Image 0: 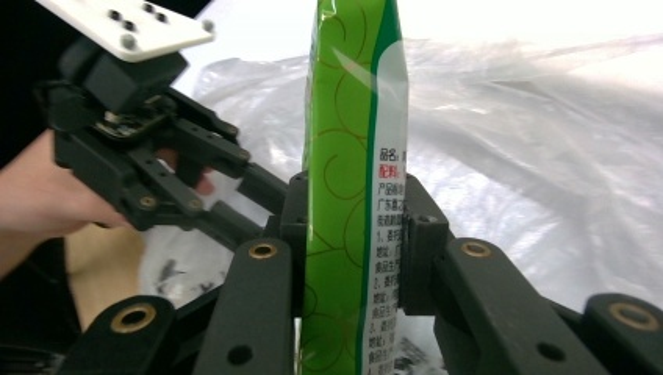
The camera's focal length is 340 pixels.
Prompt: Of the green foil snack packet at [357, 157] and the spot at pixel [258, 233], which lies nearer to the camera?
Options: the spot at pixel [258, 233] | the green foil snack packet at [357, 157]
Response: the green foil snack packet at [357, 157]

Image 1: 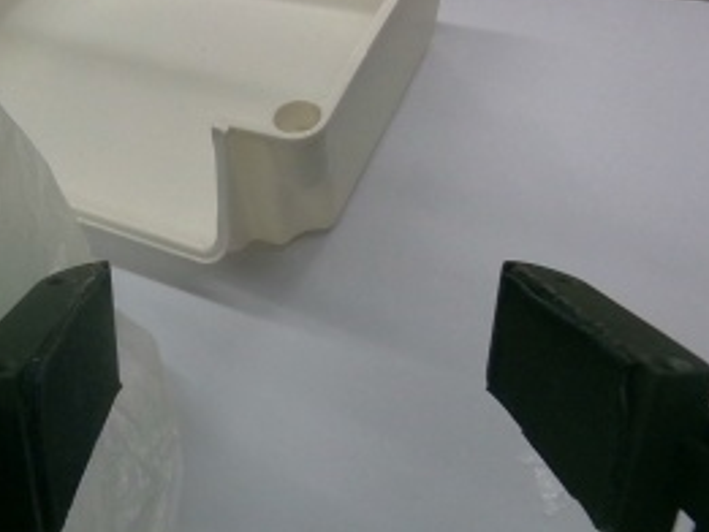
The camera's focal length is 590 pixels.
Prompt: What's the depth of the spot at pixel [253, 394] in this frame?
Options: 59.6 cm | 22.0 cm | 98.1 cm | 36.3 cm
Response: 22.0 cm

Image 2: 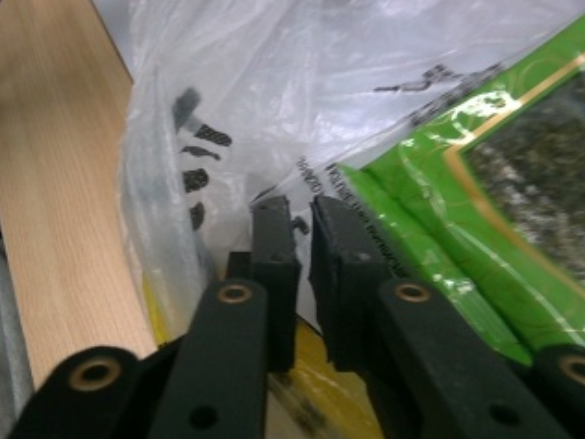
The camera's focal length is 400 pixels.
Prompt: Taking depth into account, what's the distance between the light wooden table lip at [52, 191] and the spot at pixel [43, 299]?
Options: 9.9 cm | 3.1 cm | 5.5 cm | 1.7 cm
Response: 5.5 cm

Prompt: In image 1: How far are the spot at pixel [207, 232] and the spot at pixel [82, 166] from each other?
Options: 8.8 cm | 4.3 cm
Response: 8.8 cm

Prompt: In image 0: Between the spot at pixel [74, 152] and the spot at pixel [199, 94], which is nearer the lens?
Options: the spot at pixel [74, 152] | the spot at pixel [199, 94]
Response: the spot at pixel [74, 152]

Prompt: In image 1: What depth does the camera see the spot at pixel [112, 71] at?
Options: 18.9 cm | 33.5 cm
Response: 33.5 cm

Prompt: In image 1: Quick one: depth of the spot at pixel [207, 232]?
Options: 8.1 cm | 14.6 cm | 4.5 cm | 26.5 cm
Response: 26.5 cm

